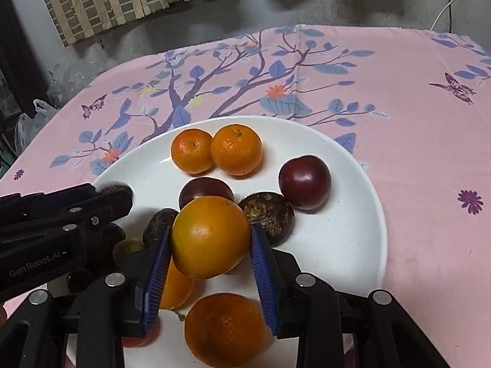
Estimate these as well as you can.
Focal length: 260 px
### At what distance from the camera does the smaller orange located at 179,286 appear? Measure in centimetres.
14.4

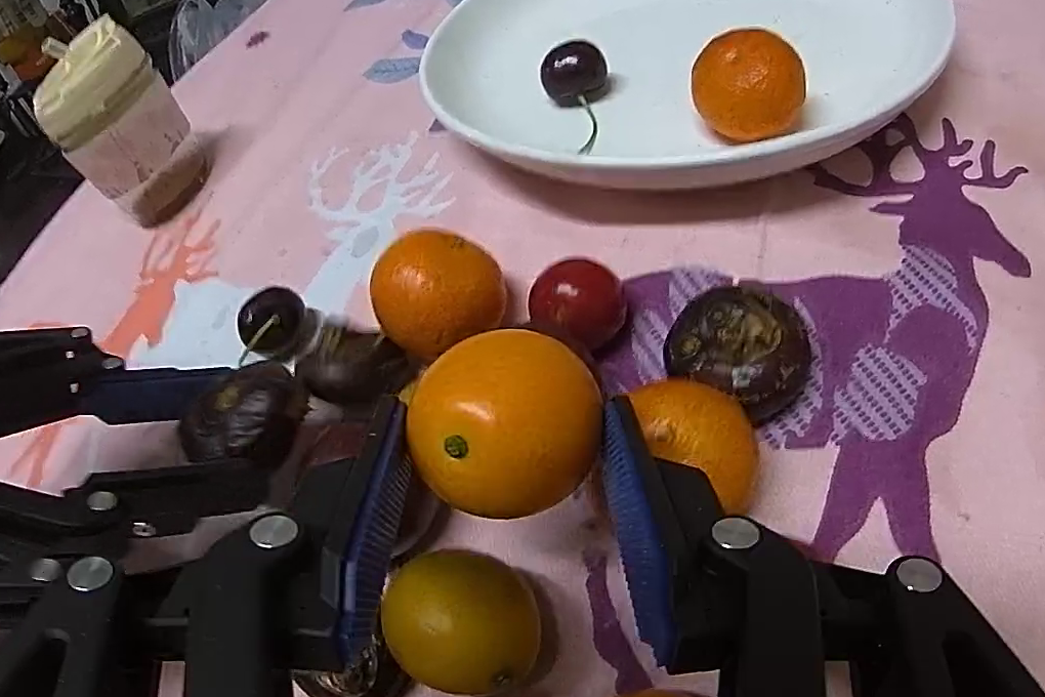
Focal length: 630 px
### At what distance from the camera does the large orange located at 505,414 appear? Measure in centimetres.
10.5

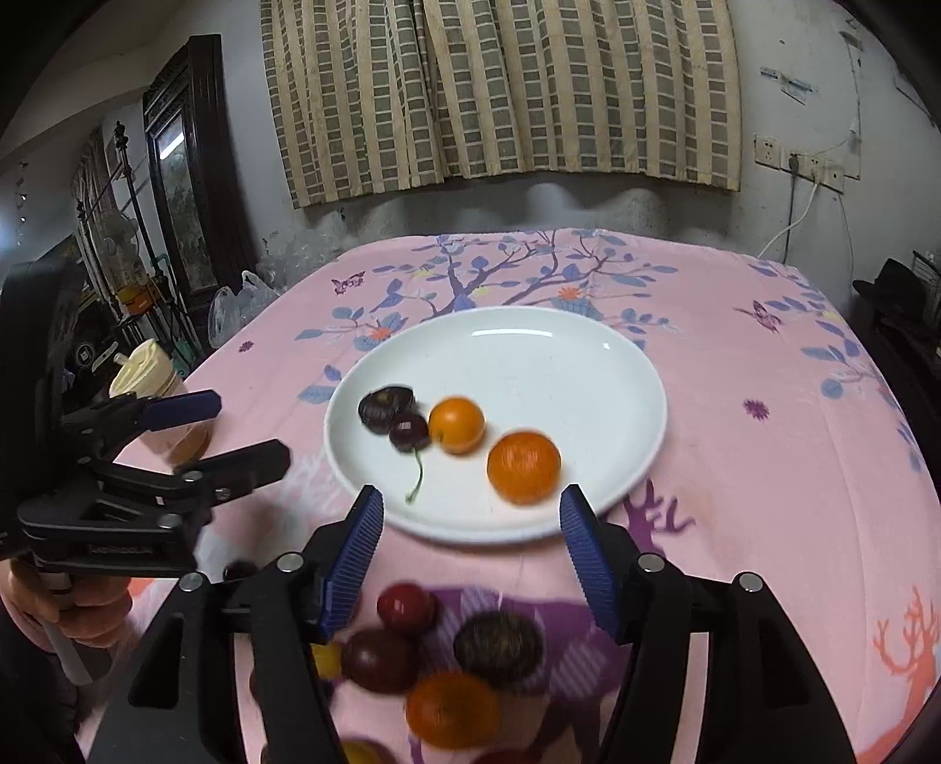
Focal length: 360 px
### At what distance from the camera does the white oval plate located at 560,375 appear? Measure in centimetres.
30.5

